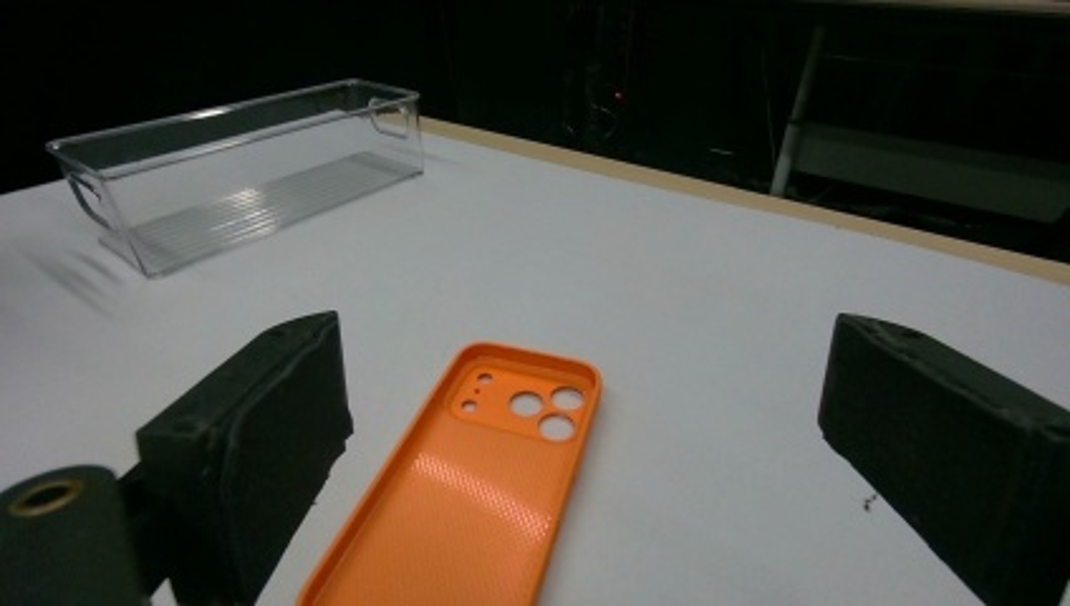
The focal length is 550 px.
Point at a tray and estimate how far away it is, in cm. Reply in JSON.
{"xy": [190, 183], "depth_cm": 36.7}
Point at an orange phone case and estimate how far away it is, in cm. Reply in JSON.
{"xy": [442, 541], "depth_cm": 20.5}
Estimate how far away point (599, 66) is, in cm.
179.1
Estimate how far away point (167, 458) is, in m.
0.057
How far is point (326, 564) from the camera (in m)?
0.192
